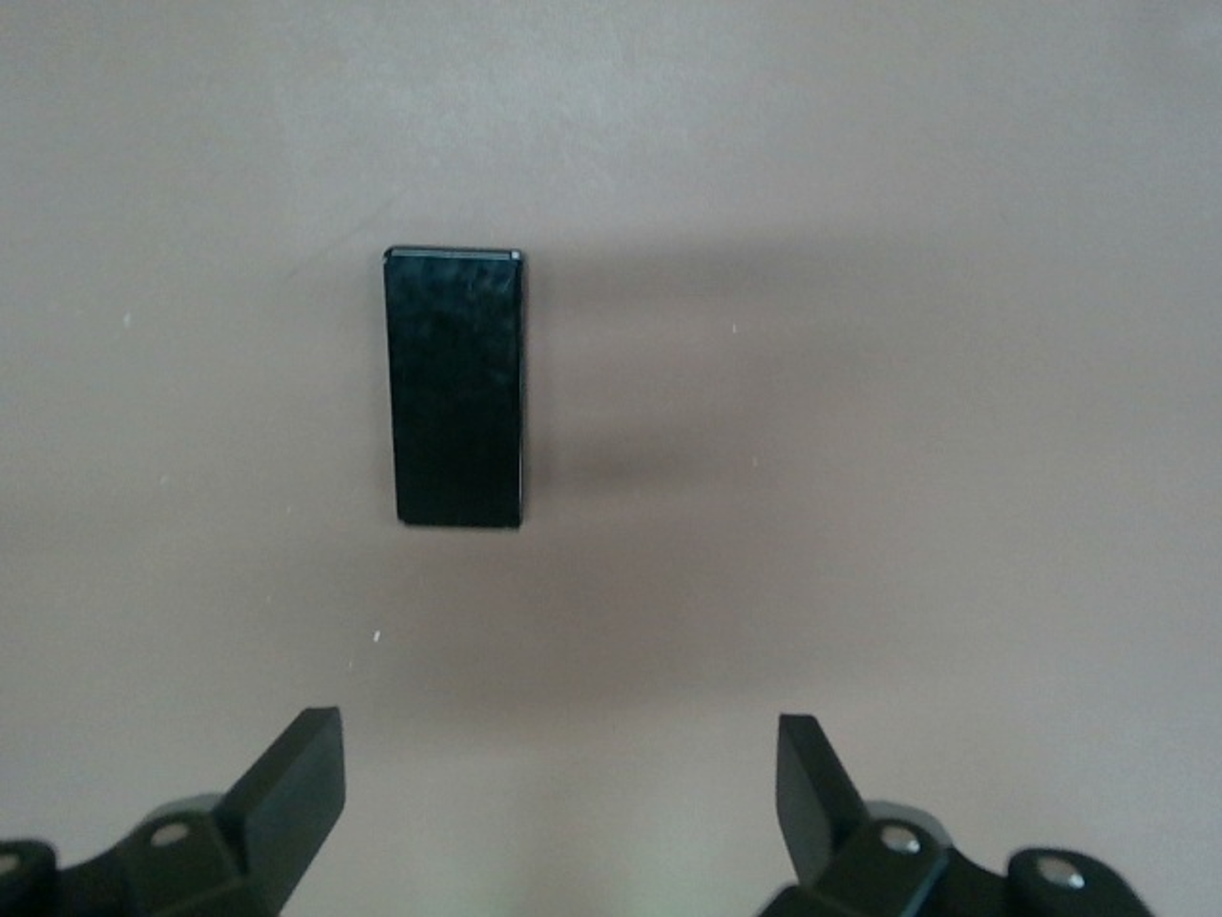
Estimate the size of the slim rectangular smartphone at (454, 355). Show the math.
Actual size ≈ 15.5 cm
Endpoints: (454, 249), (454, 526)
Size in pixels = 526 - 249 = 277 px
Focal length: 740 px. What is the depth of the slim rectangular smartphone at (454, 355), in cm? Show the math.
Depth = focal length · actual size / size in pixels = 740 · 15.5 / 277 = 41.4 cm
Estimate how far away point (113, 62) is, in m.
0.343
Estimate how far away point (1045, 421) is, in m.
0.431
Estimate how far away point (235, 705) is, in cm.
47.4
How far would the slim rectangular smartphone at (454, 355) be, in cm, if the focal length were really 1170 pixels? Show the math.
Depth = focal length · actual size / size in pixels = 1170 · 15.5 / 277 = 65.5 cm
